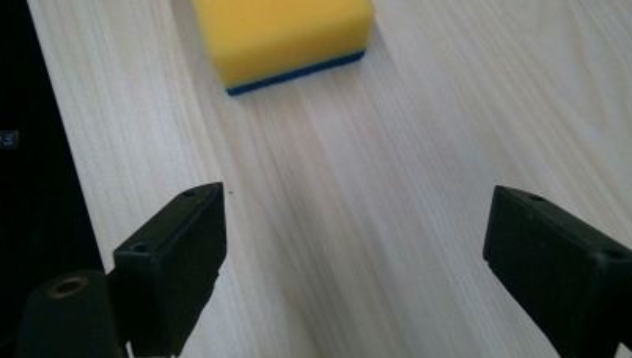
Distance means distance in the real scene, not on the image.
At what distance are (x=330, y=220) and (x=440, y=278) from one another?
0.177ft

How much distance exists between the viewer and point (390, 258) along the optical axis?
0.490 feet

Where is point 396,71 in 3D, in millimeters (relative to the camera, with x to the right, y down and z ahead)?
(40, -53, 167)

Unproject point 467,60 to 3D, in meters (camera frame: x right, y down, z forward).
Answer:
(0.076, -0.060, 0.169)

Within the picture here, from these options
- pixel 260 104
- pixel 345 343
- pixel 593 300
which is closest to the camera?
pixel 593 300

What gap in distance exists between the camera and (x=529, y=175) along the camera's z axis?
157 millimetres

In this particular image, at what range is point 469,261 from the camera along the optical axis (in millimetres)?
149

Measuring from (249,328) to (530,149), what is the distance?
0.151 meters

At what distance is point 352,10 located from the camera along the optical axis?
0.439ft

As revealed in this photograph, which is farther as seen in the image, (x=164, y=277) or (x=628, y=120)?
(x=628, y=120)

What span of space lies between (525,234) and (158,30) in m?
0.178

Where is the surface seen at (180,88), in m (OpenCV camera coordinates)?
(-0.065, -0.043, 0.163)

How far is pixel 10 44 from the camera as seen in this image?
27.1 cm

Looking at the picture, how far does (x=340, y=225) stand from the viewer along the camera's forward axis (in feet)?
0.498

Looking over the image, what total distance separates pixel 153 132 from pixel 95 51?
0.171ft

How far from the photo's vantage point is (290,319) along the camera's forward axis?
0.144m

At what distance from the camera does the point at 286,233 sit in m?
0.151

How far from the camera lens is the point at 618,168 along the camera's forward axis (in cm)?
15.8

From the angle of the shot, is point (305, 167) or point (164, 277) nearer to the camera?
point (164, 277)

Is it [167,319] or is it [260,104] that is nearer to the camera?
[167,319]

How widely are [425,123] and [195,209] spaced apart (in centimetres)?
12.0

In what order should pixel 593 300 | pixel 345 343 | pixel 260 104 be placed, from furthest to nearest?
pixel 260 104 > pixel 345 343 > pixel 593 300

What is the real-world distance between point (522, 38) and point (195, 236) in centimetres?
18.4
